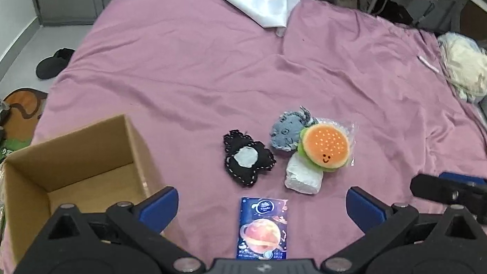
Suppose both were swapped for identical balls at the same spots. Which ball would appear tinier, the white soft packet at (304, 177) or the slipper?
the slipper
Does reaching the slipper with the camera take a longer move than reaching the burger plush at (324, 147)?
yes
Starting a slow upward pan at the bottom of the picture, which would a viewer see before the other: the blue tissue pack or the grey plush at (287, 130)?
the blue tissue pack
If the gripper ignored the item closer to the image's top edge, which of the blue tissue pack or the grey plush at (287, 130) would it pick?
the blue tissue pack
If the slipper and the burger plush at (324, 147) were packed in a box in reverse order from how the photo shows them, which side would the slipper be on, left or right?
right
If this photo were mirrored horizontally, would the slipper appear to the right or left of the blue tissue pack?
right
